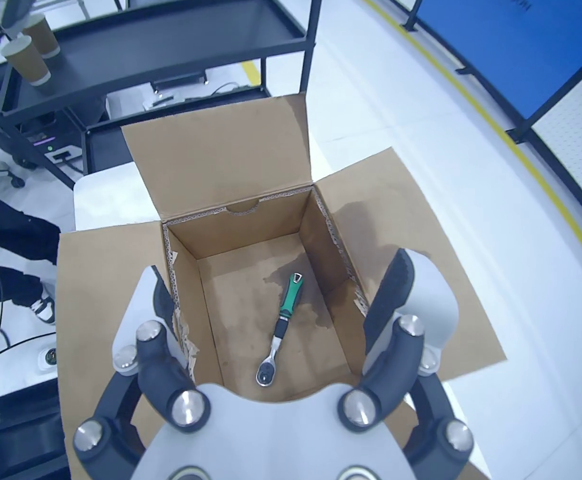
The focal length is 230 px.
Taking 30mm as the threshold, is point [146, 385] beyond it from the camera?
yes
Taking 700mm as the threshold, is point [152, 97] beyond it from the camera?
yes
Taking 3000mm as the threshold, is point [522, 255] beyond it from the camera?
no
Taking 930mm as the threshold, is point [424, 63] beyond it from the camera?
yes
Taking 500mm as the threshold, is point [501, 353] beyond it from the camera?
no
